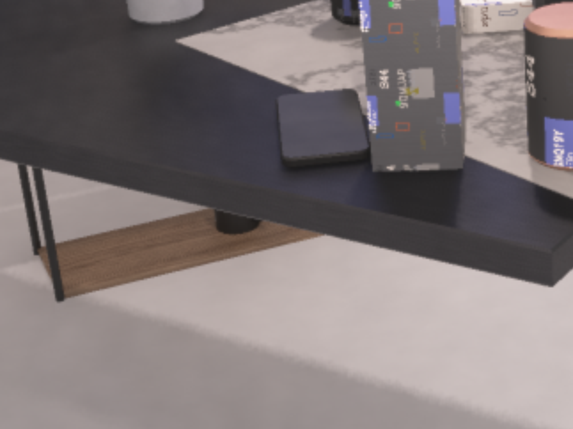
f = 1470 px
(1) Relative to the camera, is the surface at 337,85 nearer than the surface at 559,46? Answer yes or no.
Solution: no
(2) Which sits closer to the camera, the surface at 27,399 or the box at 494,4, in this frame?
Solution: the box at 494,4
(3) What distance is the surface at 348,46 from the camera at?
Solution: approximately 4.5 ft
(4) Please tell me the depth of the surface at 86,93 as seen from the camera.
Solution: approximately 4.4 ft
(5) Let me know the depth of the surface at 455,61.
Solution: approximately 3.5 ft
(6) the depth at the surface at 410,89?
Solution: approximately 3.5 ft
